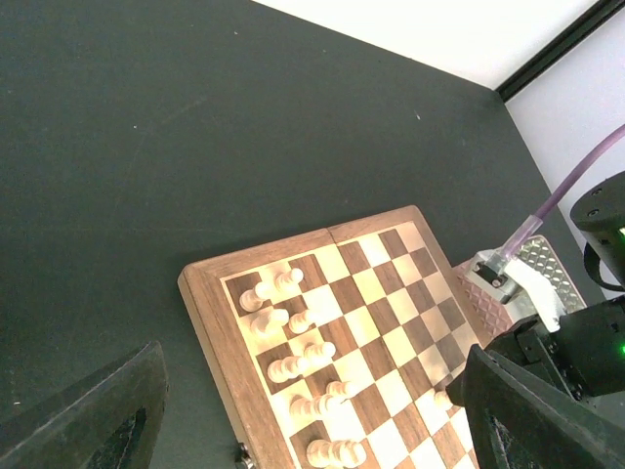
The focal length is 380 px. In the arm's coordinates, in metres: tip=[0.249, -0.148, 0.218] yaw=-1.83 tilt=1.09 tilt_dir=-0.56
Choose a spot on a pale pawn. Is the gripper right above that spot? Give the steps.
Pale pawn: pixel (346, 453)
Where the gripper would land: (161, 432)
Gap right in the image ≈ 0.109 m
Gap up in the image ≈ -0.009 m
Image right, in the arm's axes = (cos(yaw), sin(yaw)) = (cos(-1.83), sin(-1.83)) = (-0.256, -0.967)
Image up, in the arm's axes = (-sin(yaw), cos(yaw)) = (0.967, -0.256)
Move = gap right × image right + gap up × image up = 0.109 × (-0.256, -0.967) + (-0.009) × (0.967, -0.256) = (-0.037, -0.103) m
Goal = tip + move = (0.249, -0.148) + (-0.037, -0.103) = (0.212, -0.251) m
Distance to move = √((-0.037)² + (-0.103)²) = 0.109 m
Lined up (within 0.02 m)? 0.109 ≥ 0.02, so no
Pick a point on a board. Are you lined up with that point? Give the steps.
Board: pixel (402, 324)
Where the gripper would land: (161, 432)
Gap right in the image ≈ 0.194 m
Gap up in the image ≈ 0.102 m
Image right, in the arm's axes = (cos(yaw), sin(yaw)) = (cos(-1.83), sin(-1.83)) = (-0.256, -0.967)
Image up, in the arm's axes = (-sin(yaw), cos(yaw)) = (0.967, -0.256)
Move = gap right × image right + gap up × image up = 0.194 × (-0.256, -0.967) + 0.102 × (0.967, -0.256) = (0.049, -0.214) m
Goal = tip + move = (0.249, -0.148) + (0.049, -0.214) = (0.298, -0.362) m
Distance to move = √(0.049² + (-0.214)²) = 0.220 m
Lined up (within 0.02 m)? 0.220 ≥ 0.02, so no
